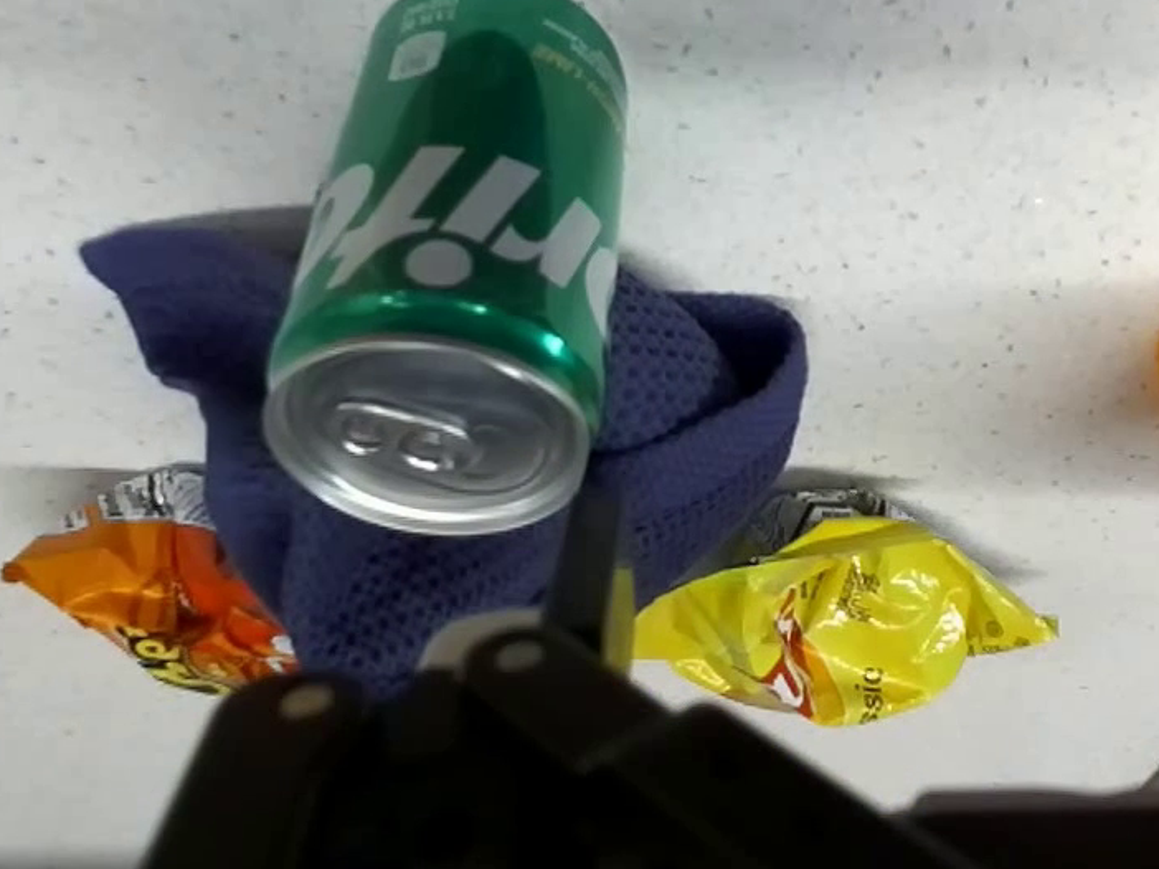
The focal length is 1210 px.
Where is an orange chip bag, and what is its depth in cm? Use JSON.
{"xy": [127, 567], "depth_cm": 36.0}
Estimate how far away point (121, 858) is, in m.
0.64
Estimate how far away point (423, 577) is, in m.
0.30
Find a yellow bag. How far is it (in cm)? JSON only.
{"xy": [831, 633], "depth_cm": 41.3}
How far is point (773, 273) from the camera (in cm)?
32.5
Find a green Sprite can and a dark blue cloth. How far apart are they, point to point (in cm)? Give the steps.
Green Sprite can: at (443, 336), depth ≈ 18.9 cm
Dark blue cloth: at (362, 584), depth ≈ 29.6 cm
Difference in the image plane ≈ 7.0 cm
Depth difference = 29.6 − 18.9 = 10.7 cm
Total distance = √(difference in the image plane² + depth difference²) = √(7.0² + 10.7²) = 12.8 cm
